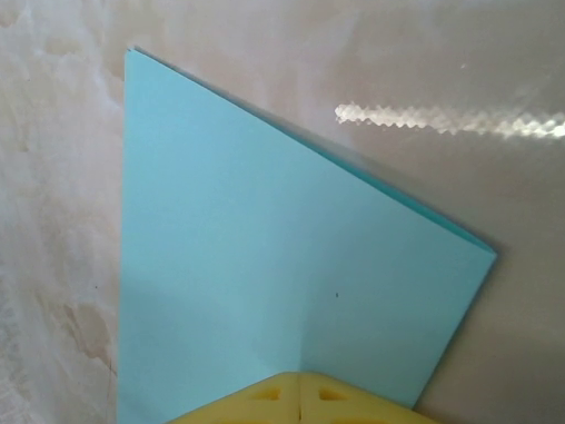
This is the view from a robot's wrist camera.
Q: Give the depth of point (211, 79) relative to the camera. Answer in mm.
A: 92
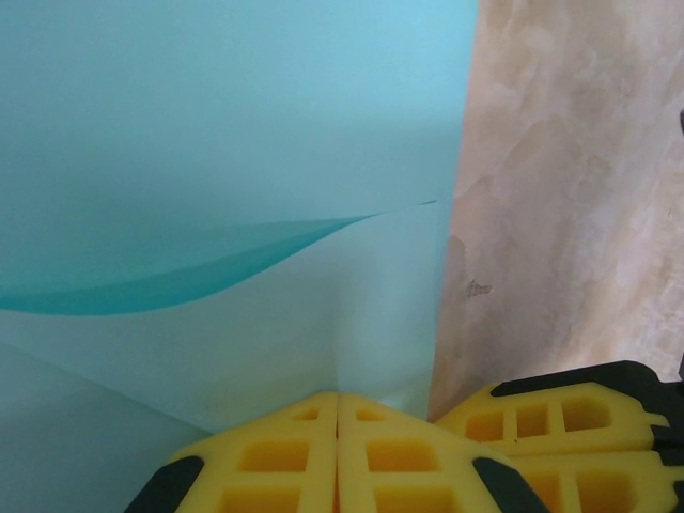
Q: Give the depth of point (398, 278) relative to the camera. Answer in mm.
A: 96
